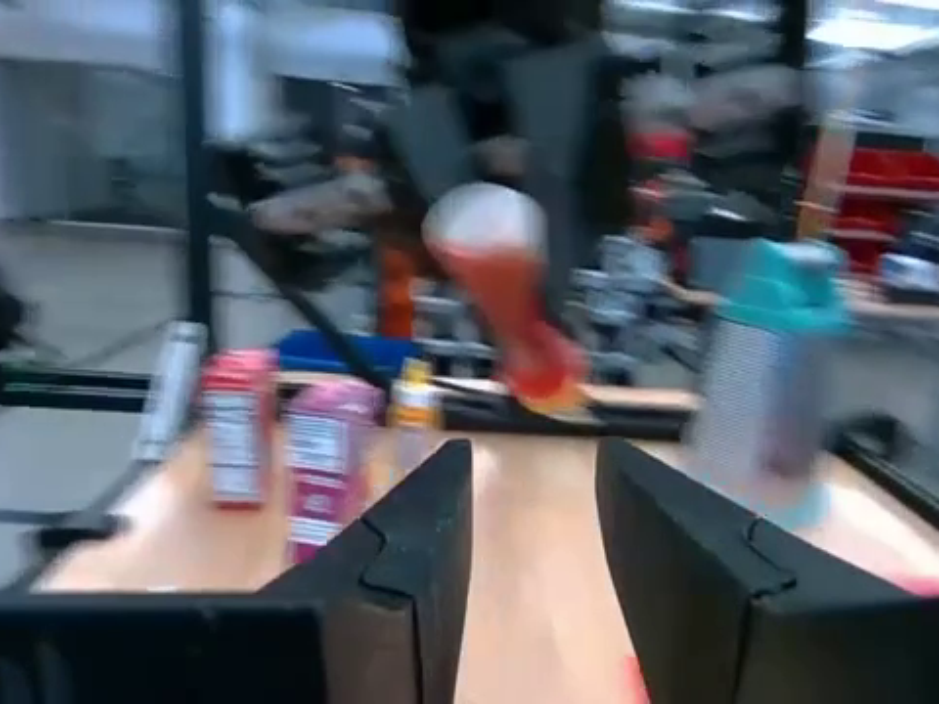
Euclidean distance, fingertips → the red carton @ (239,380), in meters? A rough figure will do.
Approximately 0.43 m.
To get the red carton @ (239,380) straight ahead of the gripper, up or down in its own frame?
Down.
